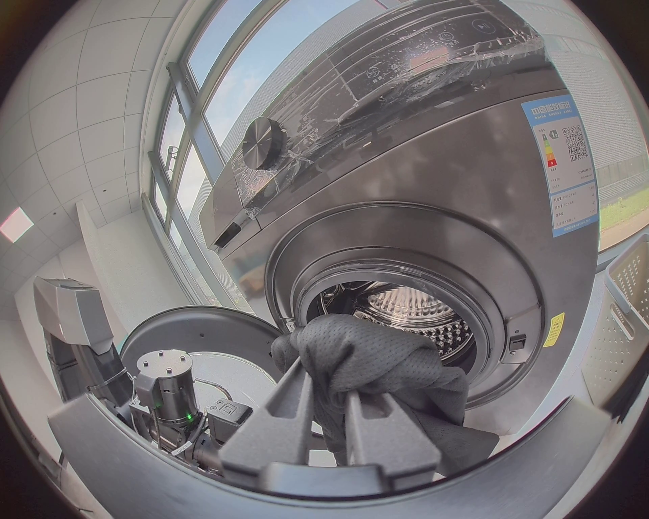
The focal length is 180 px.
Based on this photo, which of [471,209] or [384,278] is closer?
[471,209]

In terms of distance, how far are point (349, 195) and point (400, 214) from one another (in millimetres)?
52

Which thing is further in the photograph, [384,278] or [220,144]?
[220,144]

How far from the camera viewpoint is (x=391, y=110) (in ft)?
0.349

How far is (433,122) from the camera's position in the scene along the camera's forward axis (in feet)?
0.323

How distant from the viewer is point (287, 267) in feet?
0.893

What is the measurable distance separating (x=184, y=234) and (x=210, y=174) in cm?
159.5

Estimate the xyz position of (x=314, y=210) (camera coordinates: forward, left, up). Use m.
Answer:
(0.191, 0.010, 0.054)

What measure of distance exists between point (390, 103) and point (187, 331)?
1.393 feet

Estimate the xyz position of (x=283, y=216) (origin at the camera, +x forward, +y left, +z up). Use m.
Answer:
(0.216, 0.051, 0.054)

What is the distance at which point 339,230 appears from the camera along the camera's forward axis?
195mm

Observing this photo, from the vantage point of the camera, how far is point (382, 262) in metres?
0.189

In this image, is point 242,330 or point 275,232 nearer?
point 275,232

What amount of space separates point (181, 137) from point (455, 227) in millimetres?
2329

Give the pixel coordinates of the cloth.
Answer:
[378, 365]

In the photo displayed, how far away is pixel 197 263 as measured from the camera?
227.8 cm

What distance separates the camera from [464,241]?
0.133 m

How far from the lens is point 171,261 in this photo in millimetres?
2842
